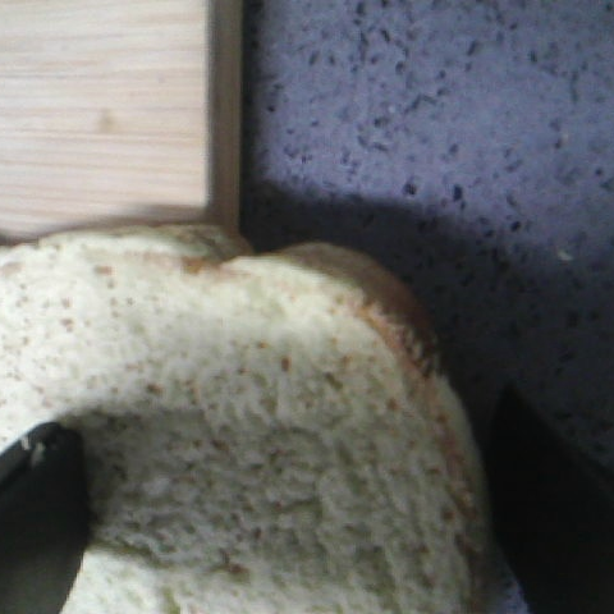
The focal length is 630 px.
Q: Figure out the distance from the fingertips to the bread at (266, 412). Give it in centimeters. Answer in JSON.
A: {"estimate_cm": 1.2}
